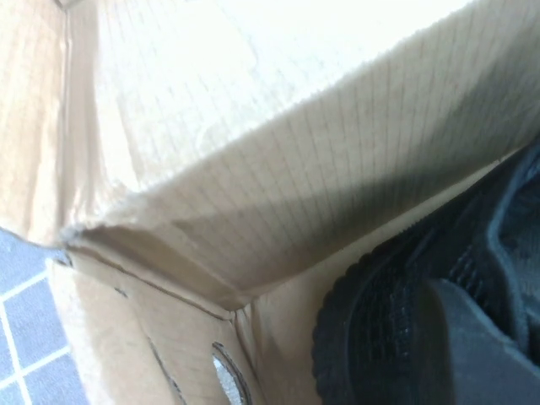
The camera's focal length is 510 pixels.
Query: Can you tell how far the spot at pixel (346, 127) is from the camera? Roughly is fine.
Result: 13 cm
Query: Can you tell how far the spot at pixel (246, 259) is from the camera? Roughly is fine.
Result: 18 cm
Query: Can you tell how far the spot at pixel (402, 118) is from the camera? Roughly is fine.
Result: 14 cm
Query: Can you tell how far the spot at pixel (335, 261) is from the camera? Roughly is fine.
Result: 22 cm
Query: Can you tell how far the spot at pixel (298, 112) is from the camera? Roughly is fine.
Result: 12 cm
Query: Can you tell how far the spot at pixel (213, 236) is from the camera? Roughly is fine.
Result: 15 cm
